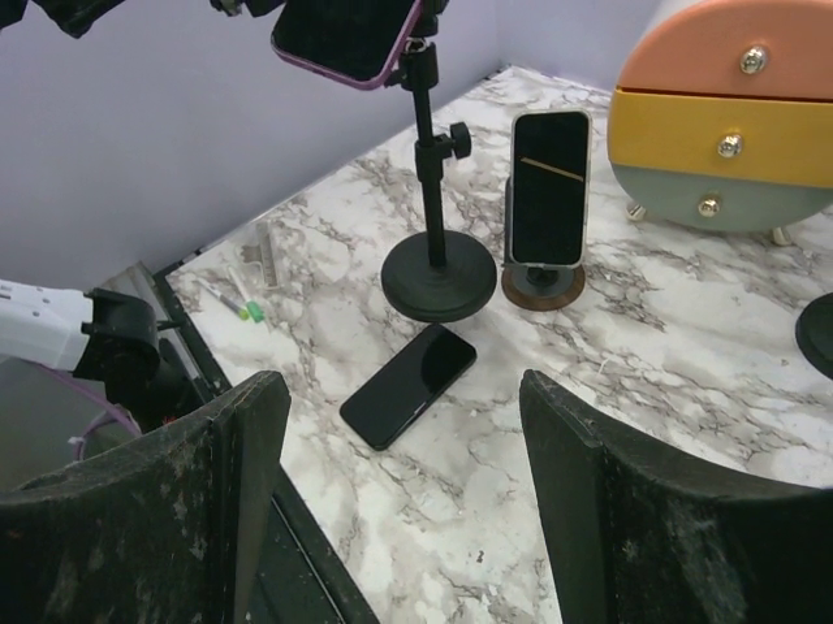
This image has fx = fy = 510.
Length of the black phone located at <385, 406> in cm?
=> 14.5
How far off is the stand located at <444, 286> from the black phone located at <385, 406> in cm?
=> 14.0
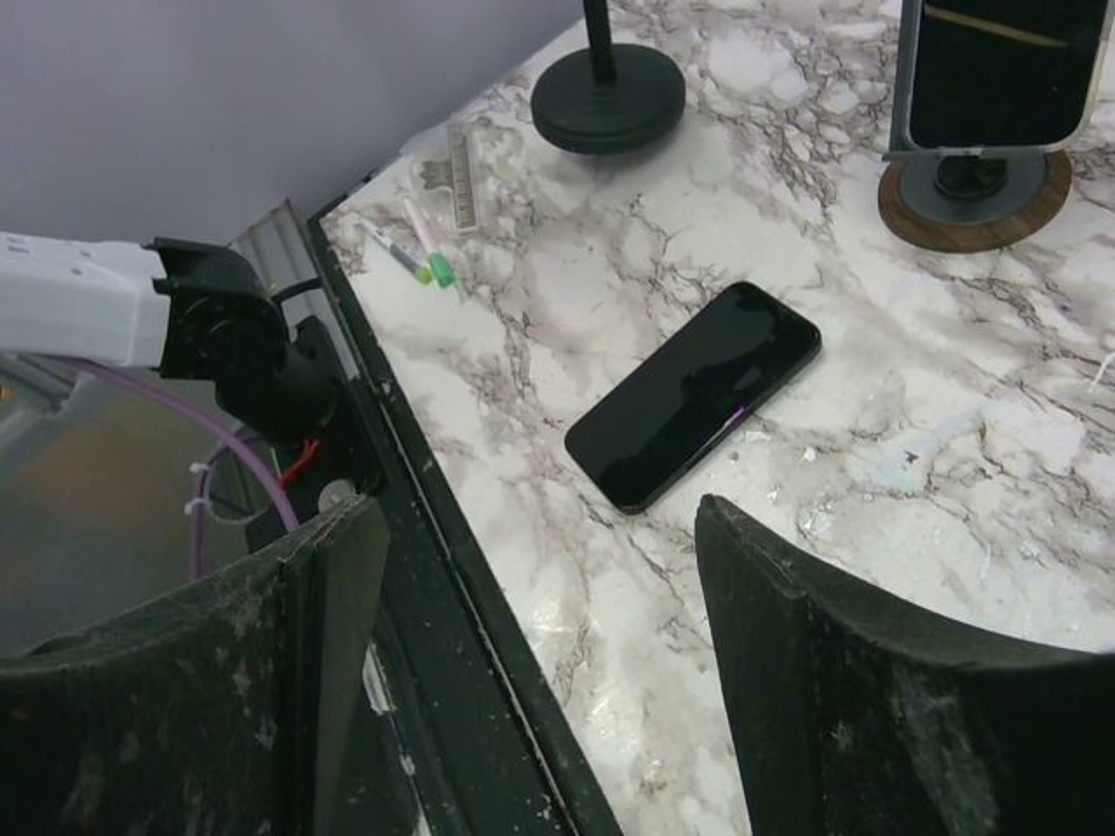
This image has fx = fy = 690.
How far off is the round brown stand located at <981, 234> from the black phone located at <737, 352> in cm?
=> 14.2
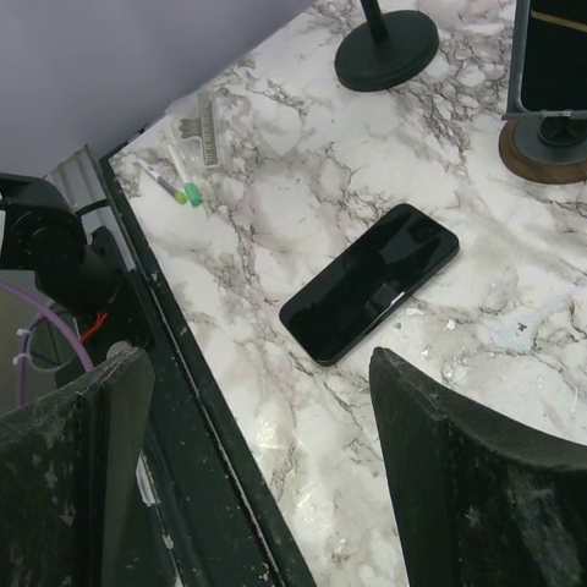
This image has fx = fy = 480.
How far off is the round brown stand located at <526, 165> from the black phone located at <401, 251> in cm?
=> 12.2
